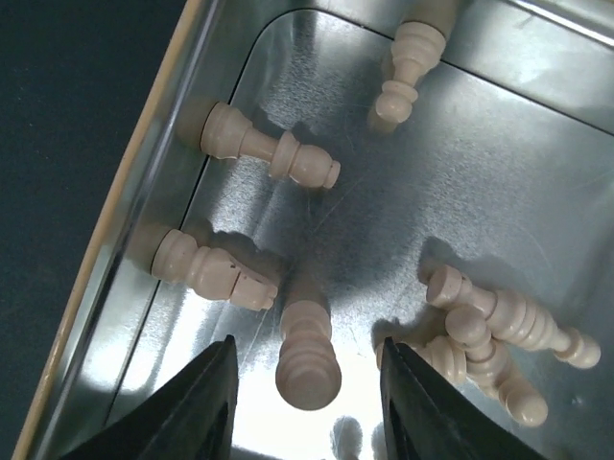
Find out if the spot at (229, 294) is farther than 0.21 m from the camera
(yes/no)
No.
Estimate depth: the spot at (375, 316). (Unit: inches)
5 in.
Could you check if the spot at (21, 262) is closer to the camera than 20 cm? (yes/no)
Yes.
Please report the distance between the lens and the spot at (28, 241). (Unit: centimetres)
13 cm.
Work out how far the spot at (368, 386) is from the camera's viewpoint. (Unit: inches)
5 in.
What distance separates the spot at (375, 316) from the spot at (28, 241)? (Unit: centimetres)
12 cm.
